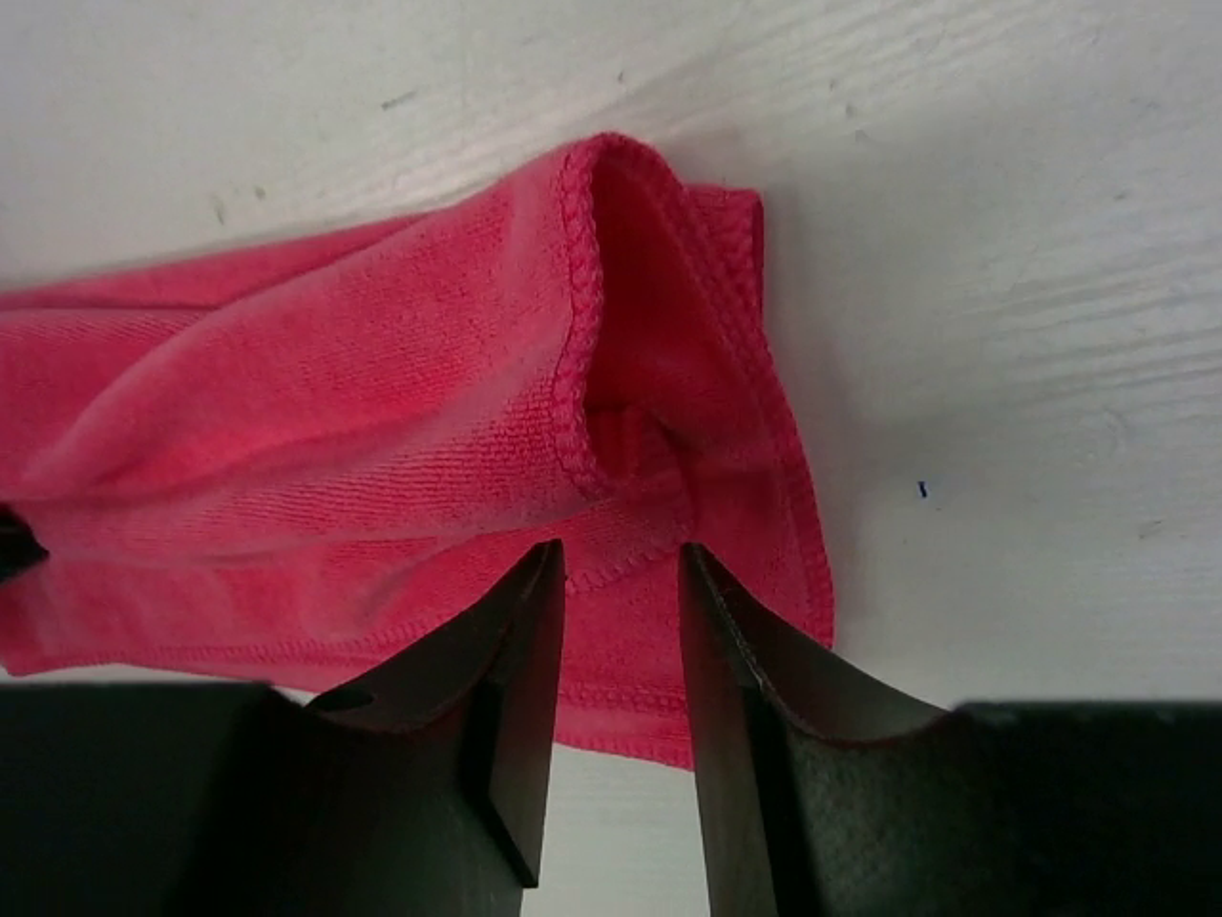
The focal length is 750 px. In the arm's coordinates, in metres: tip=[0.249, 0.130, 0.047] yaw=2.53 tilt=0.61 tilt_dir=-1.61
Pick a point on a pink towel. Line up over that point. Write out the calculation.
Pink towel: at (277, 453)
Where the gripper would land: (656, 516)
Error right in the image ≈ -0.094 m
Error up in the image ≈ 0.009 m
Image right, in the arm's axes = (cos(yaw), sin(yaw)) = (cos(2.53), sin(2.53)) = (-0.819, 0.574)
Image up, in the arm's axes = (-sin(yaw), cos(yaw)) = (-0.574, -0.819)
Move = error right * image right + error up * image up = -0.094 * (-0.819, 0.574) + 0.009 * (-0.574, -0.819) = (0.072, -0.061) m
Goal = tip + move = (0.249, 0.130) + (0.072, -0.061) = (0.321, 0.069) m
Distance to move = sqrt(0.072^2 + (-0.061)^2) = 0.094 m
Already lined up (within 0.02 m)? 0.094 >= 0.02, so no
